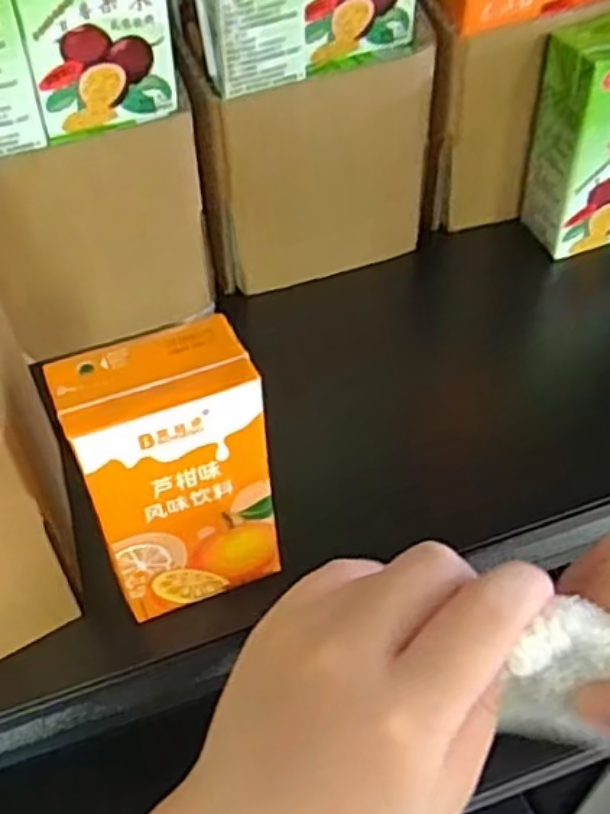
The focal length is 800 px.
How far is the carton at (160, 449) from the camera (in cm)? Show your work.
Opposite edges: (135, 339), (231, 589)
Actual span: about 9.9 cm
Span in pixels = sqrt((231 - 135)^2 + (589 - 339)^2) = 268 px
Depth = focal length * actual span / span in pixels = 800 * 9.9 / 268 = 29.6 cm
